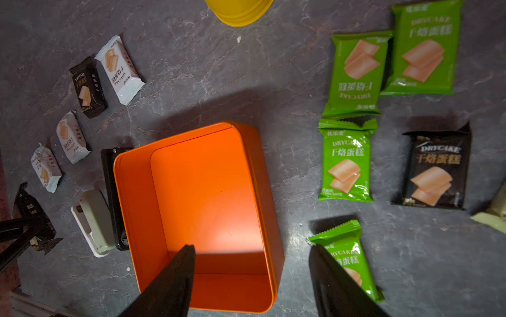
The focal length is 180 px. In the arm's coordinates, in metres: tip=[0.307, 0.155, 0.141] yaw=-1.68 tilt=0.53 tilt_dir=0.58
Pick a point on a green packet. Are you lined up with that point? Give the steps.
Green packet: pixel (346, 255)
Spot straight below the gripper: (288, 193)
Offset right in the image ≈ 0.063 m
Offset up in the image ≈ -0.053 m
Image right, in the arm's axes = (cos(yaw), sin(yaw)) = (cos(-1.68), sin(-1.68)) = (-0.109, -0.994)
Image up, in the arm's axes = (-sin(yaw), cos(yaw)) = (0.994, -0.109)
Move = offset right × image right + offset up × image up = 0.063 × (-0.109, -0.994) + (-0.053) × (0.994, -0.109) = (-0.060, -0.057) m
New position = tip + move = (0.307, 0.155) + (-0.060, -0.057) = (0.247, 0.098) m
Distance to move = √((-0.060)² + (-0.057)²) = 0.083 m
Lined up (within 0.02 m)? 0.083 ≥ 0.02, so no
